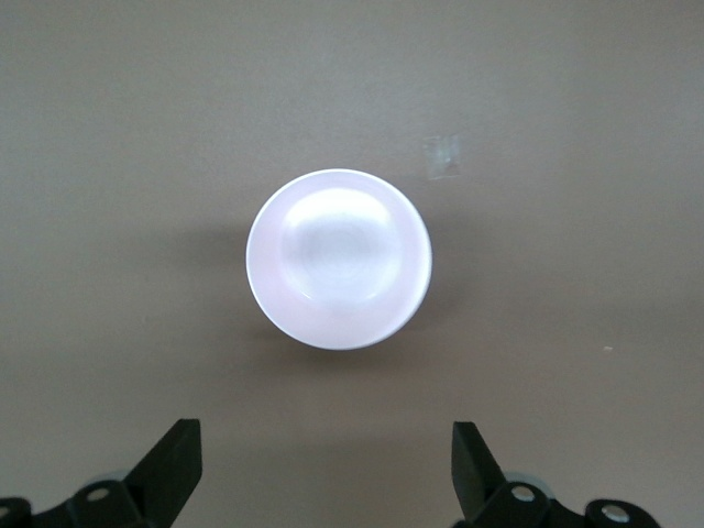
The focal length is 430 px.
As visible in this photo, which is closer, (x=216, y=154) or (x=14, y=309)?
(x=216, y=154)

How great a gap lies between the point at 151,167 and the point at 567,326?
0.345m

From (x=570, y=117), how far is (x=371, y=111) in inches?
5.74

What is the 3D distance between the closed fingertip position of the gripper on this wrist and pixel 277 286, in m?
0.170

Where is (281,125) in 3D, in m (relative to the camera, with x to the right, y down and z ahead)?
(-0.053, -0.101, 0.302)

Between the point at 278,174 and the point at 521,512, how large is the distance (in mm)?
264

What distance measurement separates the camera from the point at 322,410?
358 millimetres

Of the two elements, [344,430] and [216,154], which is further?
[344,430]

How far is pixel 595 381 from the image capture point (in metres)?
0.362

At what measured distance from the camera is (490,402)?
362 mm

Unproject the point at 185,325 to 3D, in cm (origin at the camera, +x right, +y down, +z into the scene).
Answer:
(-13.4, 4.4, 33.5)

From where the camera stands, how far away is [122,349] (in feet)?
1.105

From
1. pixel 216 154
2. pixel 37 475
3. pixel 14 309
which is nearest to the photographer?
pixel 216 154

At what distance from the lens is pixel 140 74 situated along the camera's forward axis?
290 mm

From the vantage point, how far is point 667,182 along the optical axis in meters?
0.323

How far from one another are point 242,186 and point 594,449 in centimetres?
37.6

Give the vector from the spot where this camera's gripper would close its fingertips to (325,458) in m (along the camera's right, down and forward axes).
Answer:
(-0.016, 0.102, 0.204)

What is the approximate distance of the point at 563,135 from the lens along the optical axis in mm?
312

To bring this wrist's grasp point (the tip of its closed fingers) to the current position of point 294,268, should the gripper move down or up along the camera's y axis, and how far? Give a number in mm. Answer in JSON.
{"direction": "up", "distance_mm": 62}

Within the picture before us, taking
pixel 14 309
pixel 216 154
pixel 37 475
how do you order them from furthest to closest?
pixel 37 475, pixel 14 309, pixel 216 154

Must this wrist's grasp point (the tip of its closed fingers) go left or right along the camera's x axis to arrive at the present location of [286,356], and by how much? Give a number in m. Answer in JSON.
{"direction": "left", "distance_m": 0.045}

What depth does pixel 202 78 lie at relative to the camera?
292 mm

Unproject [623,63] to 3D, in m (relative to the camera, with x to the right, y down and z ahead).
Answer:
(0.191, -0.147, 0.301)

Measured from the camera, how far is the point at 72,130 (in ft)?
0.971

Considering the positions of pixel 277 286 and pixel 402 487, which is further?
pixel 402 487

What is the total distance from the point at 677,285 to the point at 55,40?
49.5 centimetres

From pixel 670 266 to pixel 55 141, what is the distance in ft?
1.558
